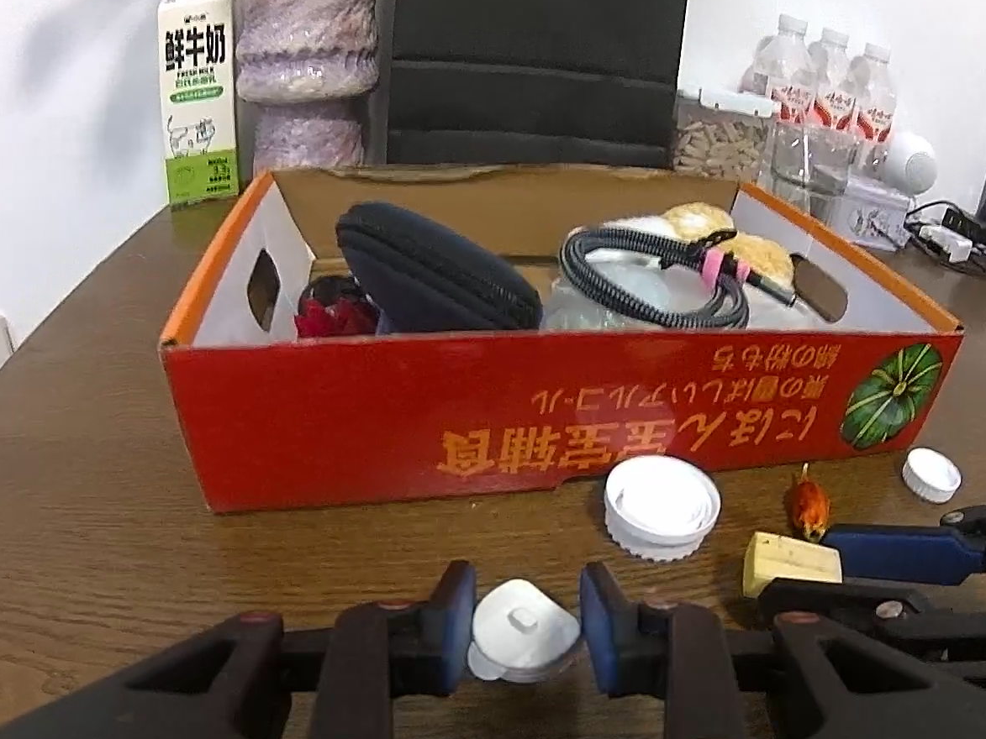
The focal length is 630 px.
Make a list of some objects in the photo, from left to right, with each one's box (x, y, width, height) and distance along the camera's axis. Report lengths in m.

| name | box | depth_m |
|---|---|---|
| red cardboard box | [160, 166, 802, 345] | 0.186 |
| black coiled cable | [559, 228, 190, 101] | 0.271 |
| clear plastic bottle | [742, 14, 73, 109] | 0.558 |
| small orange pepper | [785, 464, 45, 78] | 0.226 |
| clear plastic bottle | [807, 28, 50, 103] | 0.577 |
| clear plastic bottle | [851, 44, 46, 121] | 0.582 |

